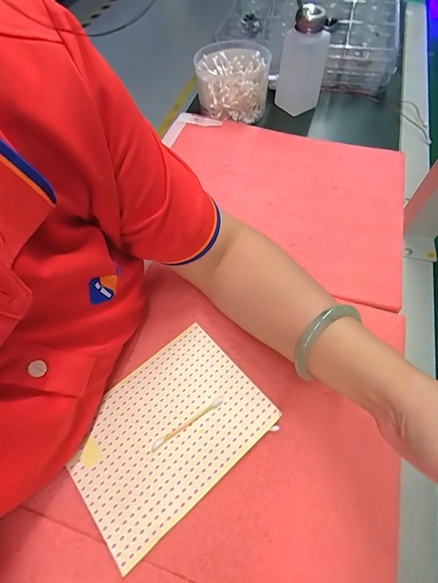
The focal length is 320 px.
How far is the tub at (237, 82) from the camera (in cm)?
50.9
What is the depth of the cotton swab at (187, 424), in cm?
28.6
